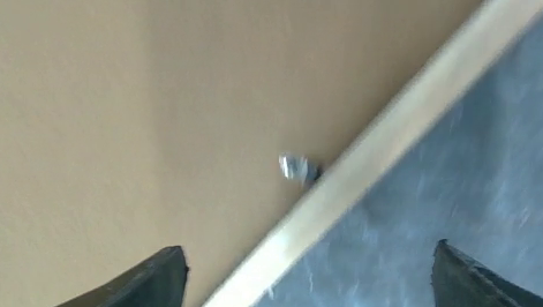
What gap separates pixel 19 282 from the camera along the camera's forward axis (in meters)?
0.239

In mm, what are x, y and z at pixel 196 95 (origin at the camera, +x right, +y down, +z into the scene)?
(-29, -22, 203)

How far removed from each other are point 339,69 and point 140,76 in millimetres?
79

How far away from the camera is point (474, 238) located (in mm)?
193

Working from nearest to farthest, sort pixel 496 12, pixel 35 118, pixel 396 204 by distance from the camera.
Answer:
pixel 496 12
pixel 396 204
pixel 35 118

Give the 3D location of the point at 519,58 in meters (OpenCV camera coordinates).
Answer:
(0.090, -0.034, 0.177)

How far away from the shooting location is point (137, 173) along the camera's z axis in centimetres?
21.4

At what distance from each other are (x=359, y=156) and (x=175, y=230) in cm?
8.5

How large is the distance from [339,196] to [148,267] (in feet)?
0.299

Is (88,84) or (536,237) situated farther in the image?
(88,84)

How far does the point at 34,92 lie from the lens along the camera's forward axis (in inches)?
8.57

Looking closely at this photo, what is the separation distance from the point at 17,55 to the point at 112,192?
66 millimetres

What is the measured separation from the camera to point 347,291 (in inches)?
8.30

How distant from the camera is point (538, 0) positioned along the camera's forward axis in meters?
0.171

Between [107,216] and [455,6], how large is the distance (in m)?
0.164

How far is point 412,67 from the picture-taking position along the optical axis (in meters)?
0.186

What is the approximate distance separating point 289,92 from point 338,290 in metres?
0.087

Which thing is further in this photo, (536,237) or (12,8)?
(12,8)

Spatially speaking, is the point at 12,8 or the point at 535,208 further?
the point at 12,8

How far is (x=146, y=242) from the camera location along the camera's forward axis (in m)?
0.220

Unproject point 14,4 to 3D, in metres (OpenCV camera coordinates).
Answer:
(-0.101, -0.058, 0.212)

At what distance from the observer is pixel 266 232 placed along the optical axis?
0.209 m

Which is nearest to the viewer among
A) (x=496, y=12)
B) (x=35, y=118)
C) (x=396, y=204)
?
(x=496, y=12)
